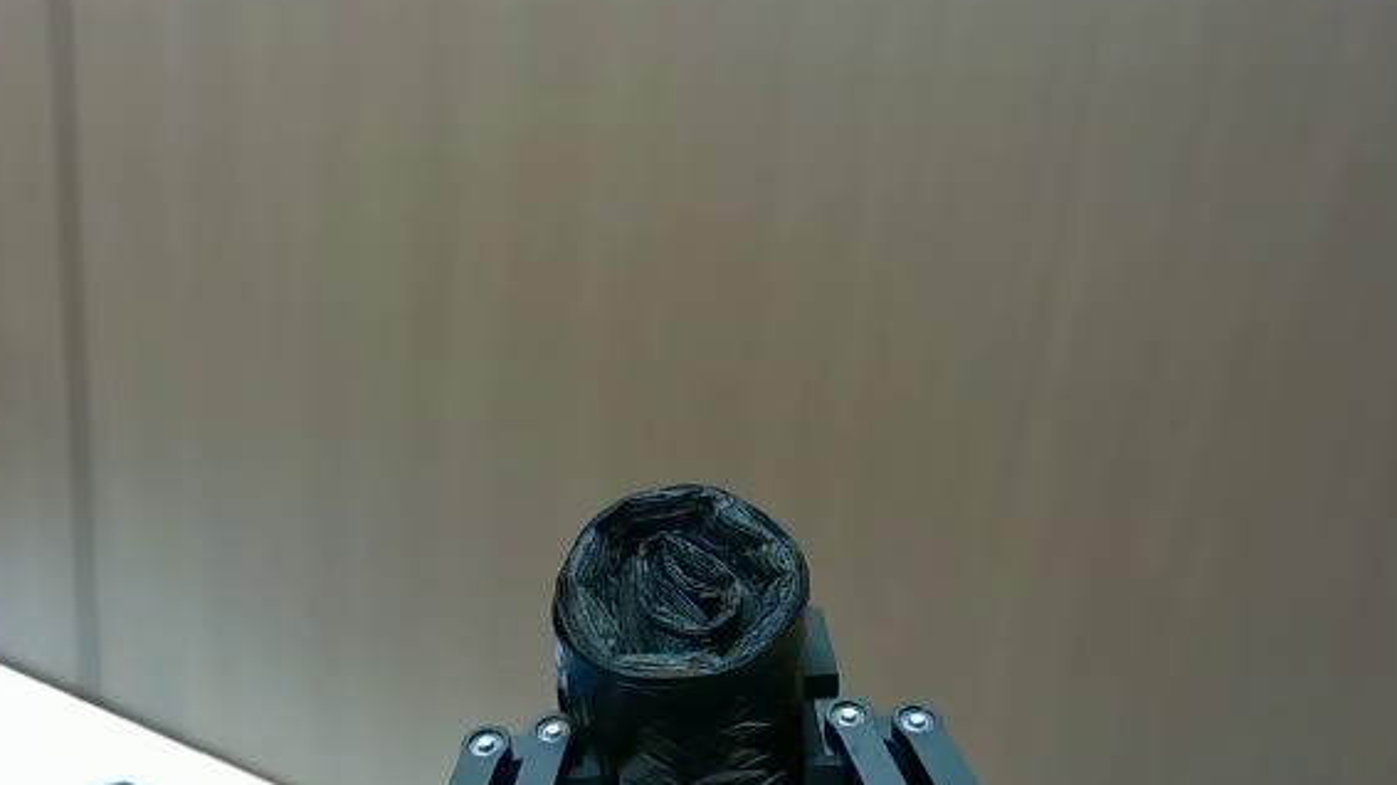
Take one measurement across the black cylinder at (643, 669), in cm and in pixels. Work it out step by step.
Real size ≈ 3.5 cm
Opposite edges: (557, 676), (801, 658)
Size in the image = √((801 − 557)² + (676 − 658)²) = 245 px
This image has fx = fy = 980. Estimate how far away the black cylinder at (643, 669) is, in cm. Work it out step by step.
Distance = focal length × real size / size in the image = 980 × 3.5 / 245 = 14.0 cm
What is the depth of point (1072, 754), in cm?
40.3
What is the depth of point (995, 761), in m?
0.416
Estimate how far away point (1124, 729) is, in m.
0.393
